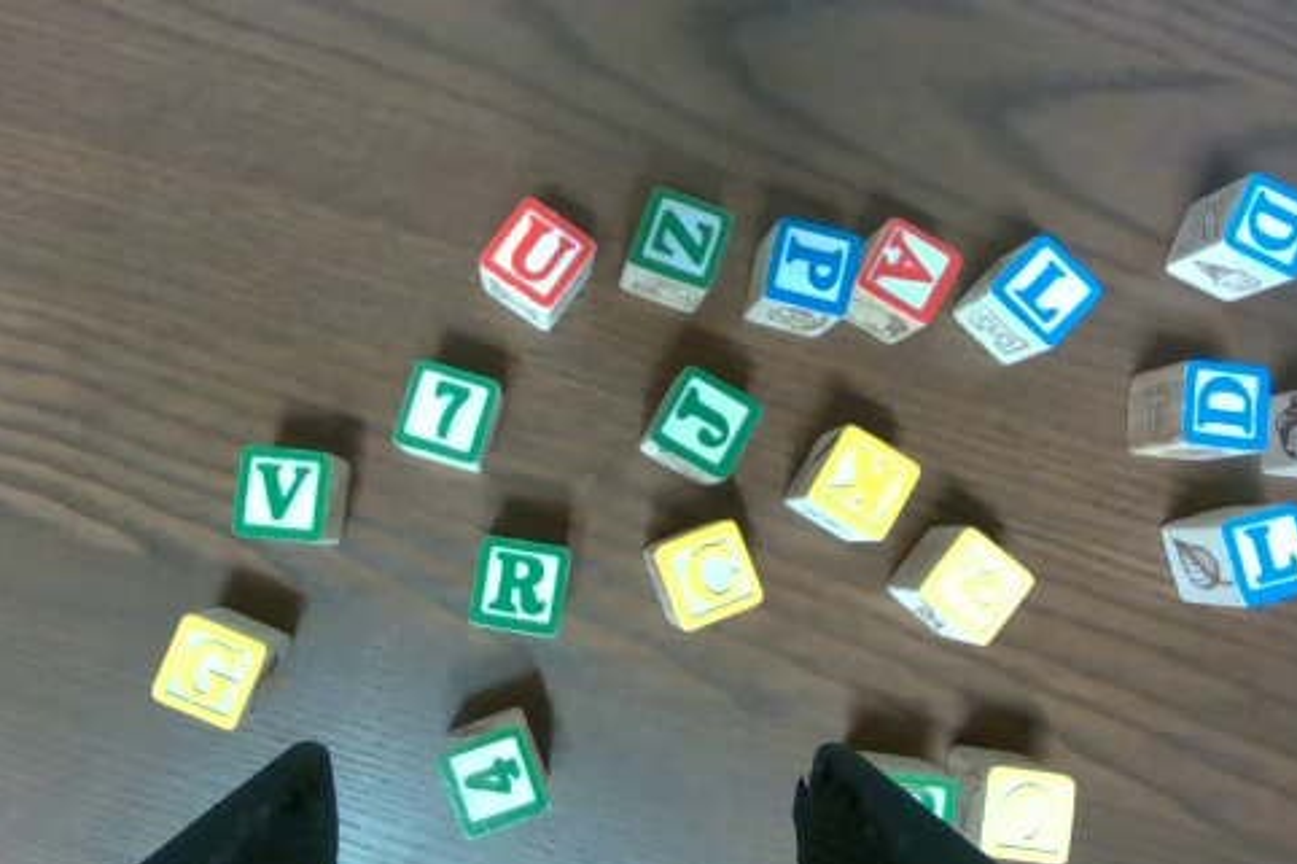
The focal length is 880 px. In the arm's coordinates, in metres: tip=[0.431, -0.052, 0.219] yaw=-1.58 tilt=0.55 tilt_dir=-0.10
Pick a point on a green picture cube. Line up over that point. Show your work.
Green picture cube: pixel (515, 593)
Going straight down, the gripper lands at: (523, 636)
Error right in the image: about -0.003 m
Error up in the image: about 0.016 m
Image right, in the arm's axes = (cos(yaw), sin(yaw)) = (cos(-1.58), sin(-1.58)) = (-0.009, -1.000)
Image up, in the arm's axes = (-sin(yaw), cos(yaw)) = (1.000, -0.009)
Move = error right * image right + error up * image up = -0.003 * (-0.009, -1.000) + 0.016 * (1.000, -0.009) = (0.016, 0.003) m
New position = tip + move = (0.431, -0.052) + (0.016, 0.003) = (0.447, -0.049) m
Distance to move = sqrt(0.016^2 + 0.003^2) = 0.016 m
Lined up before the move (within 0.02 m)? 0.016 < 0.02, so yes
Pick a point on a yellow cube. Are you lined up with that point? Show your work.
Yellow cube: pixel (700, 561)
Going straight down, the gripper lands at: (523, 636)
Error right in the image: about 0.059 m
Error up in the image: about 0.028 m
Image right, in the arm's axes = (cos(yaw), sin(yaw)) = (cos(-1.58), sin(-1.58)) = (-0.009, -1.000)
Image up, in the arm's axes = (-sin(yaw), cos(yaw)) = (1.000, -0.009)
Move = error right * image right + error up * image up = 0.059 * (-0.009, -1.000) + 0.028 * (1.000, -0.009) = (0.027, -0.059) m
New position = tip + move = (0.431, -0.052) + (0.027, -0.059) = (0.458, -0.111) m
Distance to move = sqrt(0.027^2 + (-0.059)^2) = 0.065 m
Lined up (within 0.02 m)? 0.065 >= 0.02, so no
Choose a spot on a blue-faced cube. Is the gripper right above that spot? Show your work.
Blue-faced cube: pixel (1023, 308)
Going straight down, the gripper lands at: (523, 636)
Error right in the image: about 0.171 m
Error up in the image: about 0.116 m
Image right, in the arm's axes = (cos(yaw), sin(yaw)) = (cos(-1.58), sin(-1.58)) = (-0.009, -1.000)
Image up, in the arm's axes = (-sin(yaw), cos(yaw)) = (1.000, -0.009)
Move = error right * image right + error up * image up = 0.171 * (-0.009, -1.000) + 0.116 * (1.000, -0.009) = (0.114, -0.172) m
New position = tip + move = (0.431, -0.052) + (0.114, -0.172) = (0.545, -0.224) m
Distance to move = sqrt(0.114^2 + (-0.172)^2) = 0.206 m
Lined up (within 0.02 m)? 0.206 >= 0.02, so no
